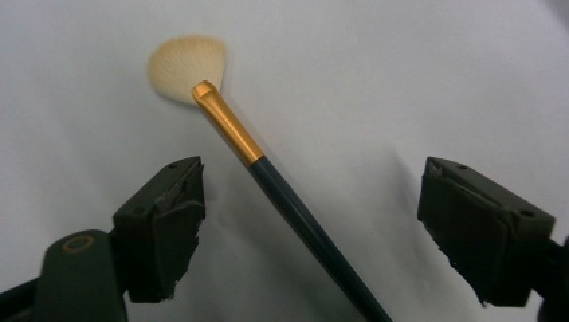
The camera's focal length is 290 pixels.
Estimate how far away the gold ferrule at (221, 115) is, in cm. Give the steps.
True span ≈ 3.5 cm
Edges: (198, 85), (254, 160)
Span in the image = √((254 − 198)² + (160 − 85)²) = 94 px
Distance = focal length × true span / span in the image = 290 × 3.5 / 94 = 10.8 cm
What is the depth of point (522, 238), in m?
0.058
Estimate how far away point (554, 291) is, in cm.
5.7
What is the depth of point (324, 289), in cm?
10.9
